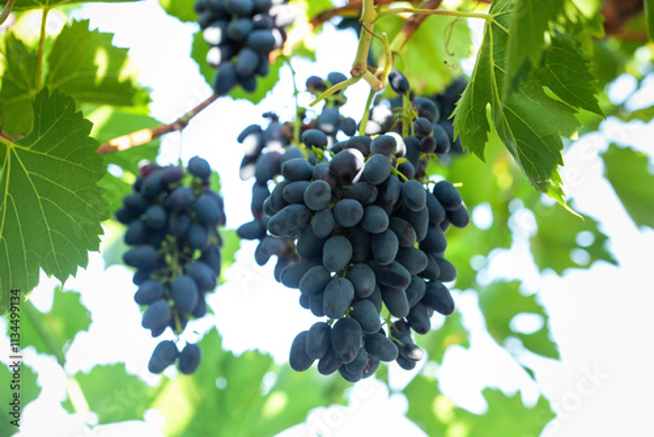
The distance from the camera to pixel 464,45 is 106.7 cm.
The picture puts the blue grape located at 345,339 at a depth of 69.4 cm.
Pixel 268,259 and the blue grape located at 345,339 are 16.5 cm apart.
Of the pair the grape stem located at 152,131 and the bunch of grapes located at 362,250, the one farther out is the grape stem.
